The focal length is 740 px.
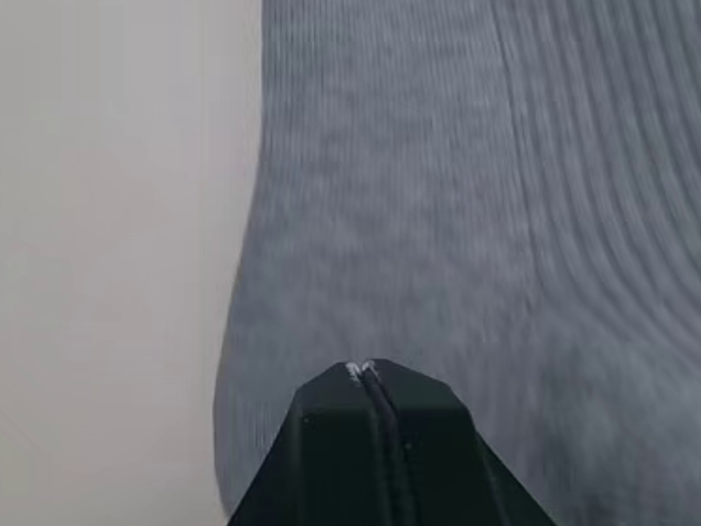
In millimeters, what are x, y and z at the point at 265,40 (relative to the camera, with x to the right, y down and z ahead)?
(-16, -40, 137)

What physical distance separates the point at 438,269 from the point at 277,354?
0.027m

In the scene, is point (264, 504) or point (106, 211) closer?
point (264, 504)

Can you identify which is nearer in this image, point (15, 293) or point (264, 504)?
point (264, 504)

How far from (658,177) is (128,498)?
9.5 centimetres

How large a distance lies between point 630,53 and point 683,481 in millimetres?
75

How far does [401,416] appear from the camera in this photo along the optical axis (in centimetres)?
7.5

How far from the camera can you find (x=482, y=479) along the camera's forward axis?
2.64 inches

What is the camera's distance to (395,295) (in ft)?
0.363

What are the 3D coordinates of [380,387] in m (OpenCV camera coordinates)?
(0.003, 0.015, 0.085)

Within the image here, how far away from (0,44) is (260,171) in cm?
6.3

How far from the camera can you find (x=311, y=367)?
108 mm

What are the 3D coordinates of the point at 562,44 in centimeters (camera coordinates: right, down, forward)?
(3.6, -3.7, 13.2)

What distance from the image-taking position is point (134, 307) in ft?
0.382

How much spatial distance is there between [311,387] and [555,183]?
0.058 meters

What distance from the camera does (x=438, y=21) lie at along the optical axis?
135 millimetres

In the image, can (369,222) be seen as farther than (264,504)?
Yes

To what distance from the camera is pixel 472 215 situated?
11.6 cm

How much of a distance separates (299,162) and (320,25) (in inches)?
1.16

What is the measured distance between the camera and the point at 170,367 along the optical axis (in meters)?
0.112

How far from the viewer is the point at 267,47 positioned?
0.445 feet
